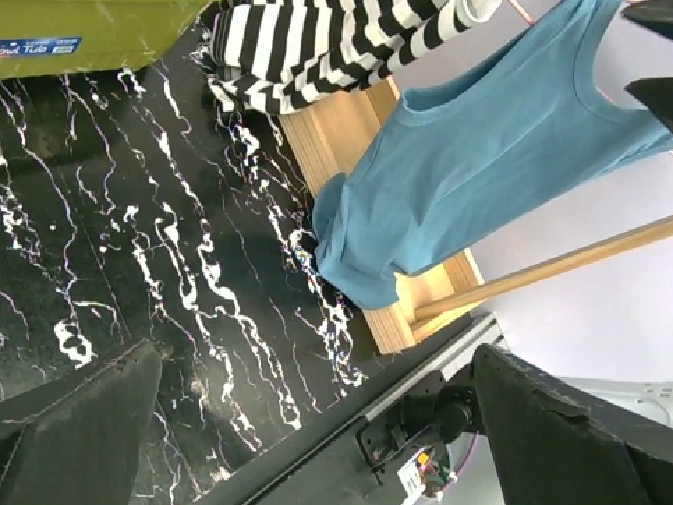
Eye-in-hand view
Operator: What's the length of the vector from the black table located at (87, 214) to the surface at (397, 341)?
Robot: 0.416 m.
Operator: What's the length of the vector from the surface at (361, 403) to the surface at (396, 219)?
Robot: 0.239 m.
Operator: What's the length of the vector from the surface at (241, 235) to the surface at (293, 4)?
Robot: 0.352 m.
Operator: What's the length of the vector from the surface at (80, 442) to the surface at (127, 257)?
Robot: 0.476 m.
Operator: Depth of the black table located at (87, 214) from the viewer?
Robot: 0.528 m.
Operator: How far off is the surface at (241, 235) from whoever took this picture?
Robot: 0.649 m.
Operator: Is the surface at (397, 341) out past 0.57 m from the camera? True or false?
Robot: True.
